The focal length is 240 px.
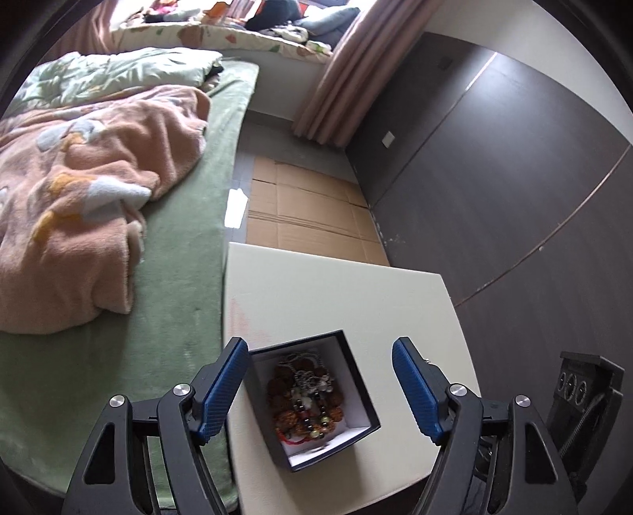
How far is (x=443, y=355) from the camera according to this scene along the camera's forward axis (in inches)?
14.26

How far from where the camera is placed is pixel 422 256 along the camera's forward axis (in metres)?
0.980

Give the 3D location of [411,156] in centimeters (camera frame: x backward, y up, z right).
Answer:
(-110.2, 51.7, 47.8)

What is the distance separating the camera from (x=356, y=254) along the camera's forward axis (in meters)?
1.103

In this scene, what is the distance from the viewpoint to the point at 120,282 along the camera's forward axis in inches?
7.22

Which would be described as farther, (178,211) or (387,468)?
(178,211)

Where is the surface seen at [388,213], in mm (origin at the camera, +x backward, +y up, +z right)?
(-1229, 235, 374)

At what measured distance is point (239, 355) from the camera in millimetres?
100

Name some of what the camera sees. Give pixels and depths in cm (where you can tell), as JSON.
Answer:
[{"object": "silver chain", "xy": [307, 376]}, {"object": "pink blanket", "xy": [79, 190]}, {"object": "black jewelry box", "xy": [317, 401], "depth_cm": 22.5}, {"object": "white table", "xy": [337, 301], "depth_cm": 33.8}, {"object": "green sheet", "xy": [158, 254], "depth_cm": 26.0}, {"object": "dark panelled wall", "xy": [515, 178], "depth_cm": 59.7}]

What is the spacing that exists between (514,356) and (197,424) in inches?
32.91

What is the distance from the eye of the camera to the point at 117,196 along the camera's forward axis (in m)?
0.204

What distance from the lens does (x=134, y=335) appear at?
195 mm

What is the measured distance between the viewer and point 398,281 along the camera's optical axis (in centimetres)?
42.2

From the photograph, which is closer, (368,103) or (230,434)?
(230,434)

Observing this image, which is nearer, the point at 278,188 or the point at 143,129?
the point at 143,129

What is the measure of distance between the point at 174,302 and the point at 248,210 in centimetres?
80.8

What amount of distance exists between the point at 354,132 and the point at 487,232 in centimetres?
124.1

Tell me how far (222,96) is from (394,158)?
94.2 centimetres
